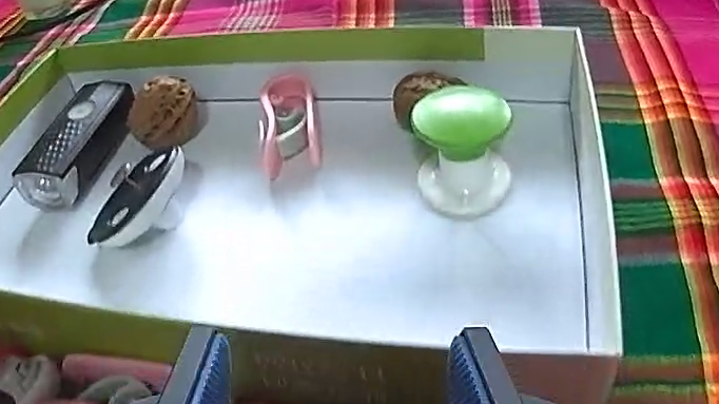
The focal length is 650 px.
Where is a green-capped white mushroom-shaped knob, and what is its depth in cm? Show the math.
Location: (463, 120)
Opposite edges: (461, 85), (461, 216)
Apparent span = 216 − 85 = 131 px
Actual span ≈ 4.4 cm
Distance from the camera = focal length × actual span ÷ apparent span = 650 × 4.4 ÷ 131 = 21.8 cm
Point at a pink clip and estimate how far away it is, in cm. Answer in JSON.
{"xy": [287, 97], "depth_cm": 25.6}
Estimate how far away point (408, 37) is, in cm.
24.9
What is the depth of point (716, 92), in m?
0.245
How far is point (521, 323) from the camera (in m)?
0.180
